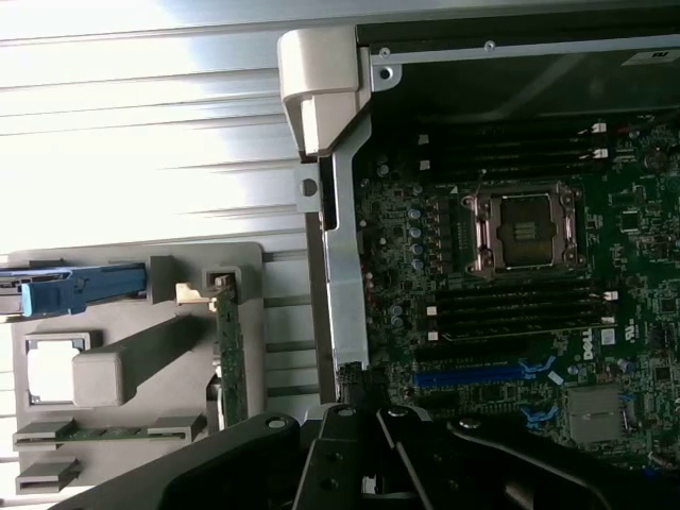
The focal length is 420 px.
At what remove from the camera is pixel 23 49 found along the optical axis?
35.9 cm

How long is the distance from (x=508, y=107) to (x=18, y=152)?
1.357ft

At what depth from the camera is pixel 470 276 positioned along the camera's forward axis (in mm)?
346

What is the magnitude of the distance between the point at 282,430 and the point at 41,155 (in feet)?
1.255

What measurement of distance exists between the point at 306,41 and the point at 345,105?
34 millimetres

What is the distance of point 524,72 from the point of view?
24.0 centimetres

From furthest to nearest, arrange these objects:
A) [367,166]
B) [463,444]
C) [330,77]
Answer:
[367,166], [330,77], [463,444]

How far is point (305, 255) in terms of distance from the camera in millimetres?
363

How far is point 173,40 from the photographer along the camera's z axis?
0.356 metres

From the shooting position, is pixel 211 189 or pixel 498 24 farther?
pixel 211 189

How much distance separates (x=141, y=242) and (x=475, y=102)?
0.295 m

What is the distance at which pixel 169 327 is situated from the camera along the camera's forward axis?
0.315m

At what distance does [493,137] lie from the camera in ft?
1.120

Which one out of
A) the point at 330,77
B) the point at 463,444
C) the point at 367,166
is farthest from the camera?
the point at 367,166

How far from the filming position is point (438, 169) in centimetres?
34.0

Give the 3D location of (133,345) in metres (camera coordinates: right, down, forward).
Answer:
(-0.122, 0.051, 0.247)

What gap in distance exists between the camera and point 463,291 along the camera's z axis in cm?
34.4

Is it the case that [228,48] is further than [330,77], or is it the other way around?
[228,48]

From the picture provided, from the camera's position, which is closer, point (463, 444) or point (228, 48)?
point (463, 444)

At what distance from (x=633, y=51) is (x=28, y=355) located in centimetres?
47.3

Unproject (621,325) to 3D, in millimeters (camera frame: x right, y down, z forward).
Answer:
(239, 55, 351)

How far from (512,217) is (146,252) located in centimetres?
31.1

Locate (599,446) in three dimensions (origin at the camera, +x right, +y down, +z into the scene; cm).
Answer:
(22.4, 16.0, 35.5)
